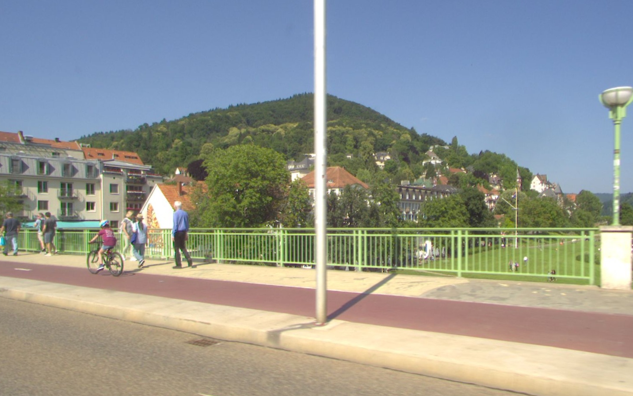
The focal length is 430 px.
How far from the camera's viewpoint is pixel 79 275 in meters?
10.9

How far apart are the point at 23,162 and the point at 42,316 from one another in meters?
65.1

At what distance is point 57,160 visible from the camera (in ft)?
214

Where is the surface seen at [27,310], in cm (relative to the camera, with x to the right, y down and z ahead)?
(-517, 194, 783)

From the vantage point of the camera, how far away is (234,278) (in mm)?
10102

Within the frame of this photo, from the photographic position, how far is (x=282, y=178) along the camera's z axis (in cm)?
4595

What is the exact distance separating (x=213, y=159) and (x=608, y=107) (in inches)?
1708

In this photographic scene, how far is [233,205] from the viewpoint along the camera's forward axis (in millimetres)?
40053

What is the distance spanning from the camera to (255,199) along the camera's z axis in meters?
40.2

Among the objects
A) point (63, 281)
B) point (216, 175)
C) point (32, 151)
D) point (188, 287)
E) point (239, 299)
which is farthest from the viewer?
point (32, 151)

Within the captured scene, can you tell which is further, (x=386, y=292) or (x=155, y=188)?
(x=155, y=188)

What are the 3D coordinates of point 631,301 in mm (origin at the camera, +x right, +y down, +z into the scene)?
(4987, 1563, 6659)

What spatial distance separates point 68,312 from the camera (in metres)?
7.63

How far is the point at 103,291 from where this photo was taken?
8525mm

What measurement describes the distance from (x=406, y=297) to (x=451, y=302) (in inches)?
32.8

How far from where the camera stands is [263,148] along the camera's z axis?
4944 cm

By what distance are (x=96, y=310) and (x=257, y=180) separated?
3661cm

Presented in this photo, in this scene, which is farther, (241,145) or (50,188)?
(50,188)

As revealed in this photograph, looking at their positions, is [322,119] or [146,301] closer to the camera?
[322,119]

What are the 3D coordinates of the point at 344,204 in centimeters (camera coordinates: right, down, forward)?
(384, 91, 5927)

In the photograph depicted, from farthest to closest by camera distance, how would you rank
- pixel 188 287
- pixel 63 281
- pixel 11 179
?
pixel 11 179, pixel 63 281, pixel 188 287

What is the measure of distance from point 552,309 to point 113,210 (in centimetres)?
7239

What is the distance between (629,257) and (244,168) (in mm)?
35547
